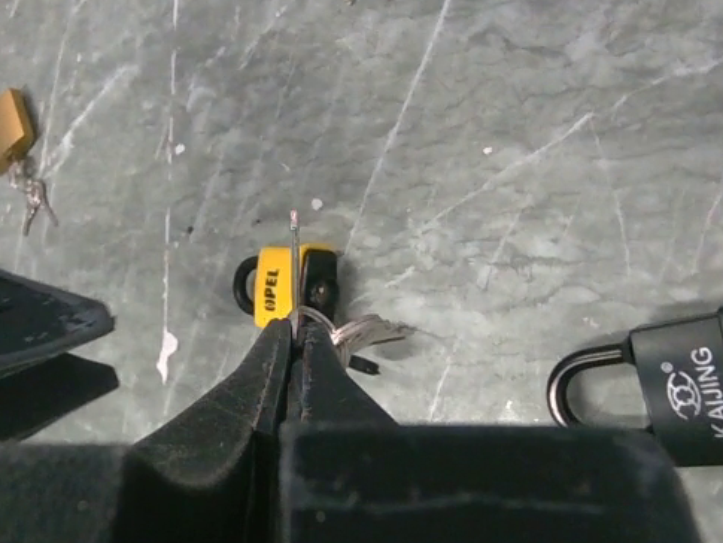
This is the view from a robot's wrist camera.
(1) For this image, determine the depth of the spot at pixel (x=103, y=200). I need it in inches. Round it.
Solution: 18
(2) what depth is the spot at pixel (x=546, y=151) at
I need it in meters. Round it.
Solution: 0.28
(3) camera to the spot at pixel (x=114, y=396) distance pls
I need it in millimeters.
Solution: 450
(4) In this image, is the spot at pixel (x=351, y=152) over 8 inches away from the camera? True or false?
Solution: true
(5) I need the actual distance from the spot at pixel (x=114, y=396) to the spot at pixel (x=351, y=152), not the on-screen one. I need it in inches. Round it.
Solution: 10
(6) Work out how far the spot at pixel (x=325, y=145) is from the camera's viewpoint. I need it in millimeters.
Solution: 344
